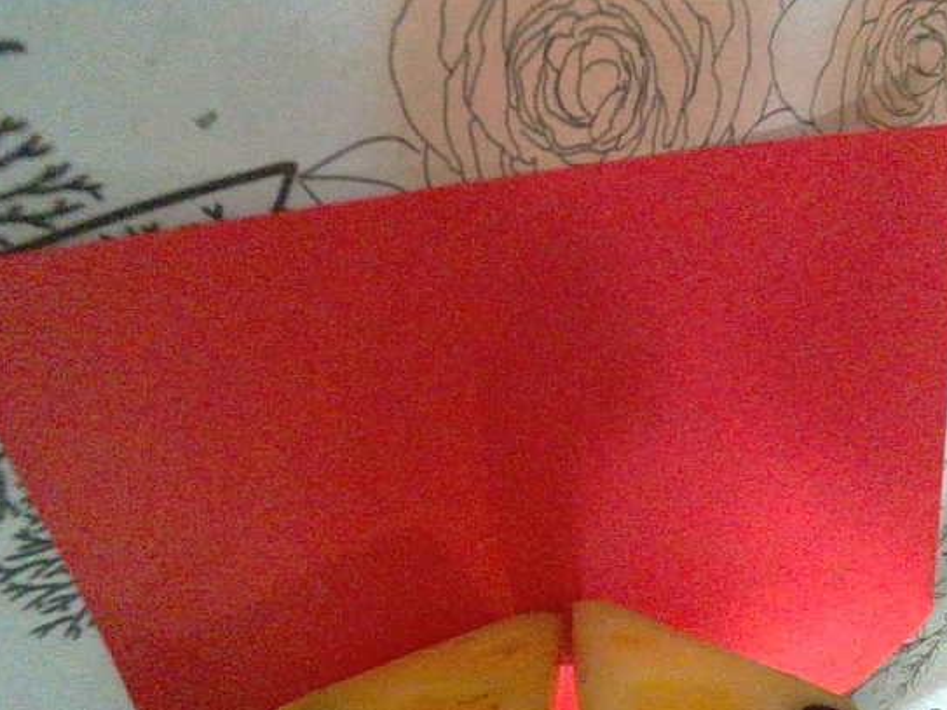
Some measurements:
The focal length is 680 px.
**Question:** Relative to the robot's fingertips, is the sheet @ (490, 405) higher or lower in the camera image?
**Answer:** higher

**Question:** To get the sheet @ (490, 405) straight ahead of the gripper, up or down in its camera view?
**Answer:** up

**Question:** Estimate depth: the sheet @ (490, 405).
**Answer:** approx. 0.070 meters

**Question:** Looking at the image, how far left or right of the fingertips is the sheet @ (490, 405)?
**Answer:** left: 0.008 meters

